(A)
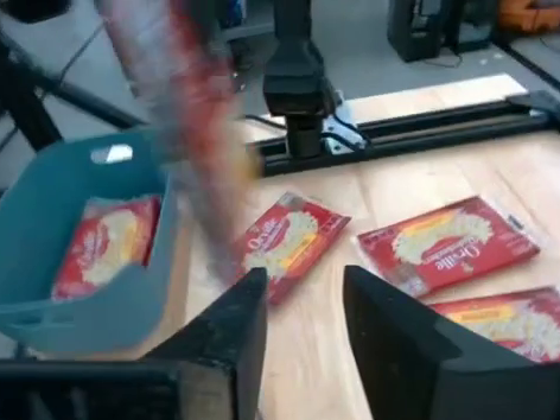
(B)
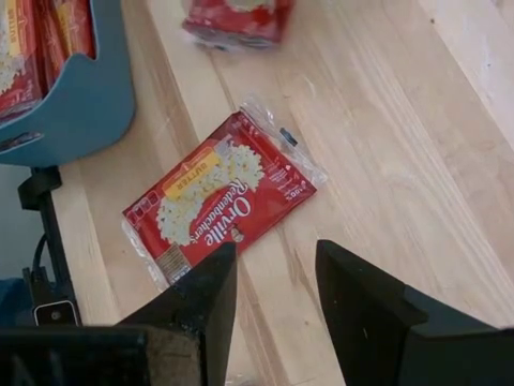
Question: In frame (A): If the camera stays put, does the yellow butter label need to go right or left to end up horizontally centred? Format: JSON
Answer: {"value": "left"}

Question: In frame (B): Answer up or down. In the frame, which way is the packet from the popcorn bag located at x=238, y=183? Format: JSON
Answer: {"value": "up"}

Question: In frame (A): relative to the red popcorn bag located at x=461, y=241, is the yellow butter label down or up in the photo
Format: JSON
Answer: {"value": "down"}

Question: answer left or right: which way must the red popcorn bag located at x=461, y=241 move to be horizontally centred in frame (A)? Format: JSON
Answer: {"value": "left"}

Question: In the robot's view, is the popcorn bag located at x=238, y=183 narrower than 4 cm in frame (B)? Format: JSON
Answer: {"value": false}

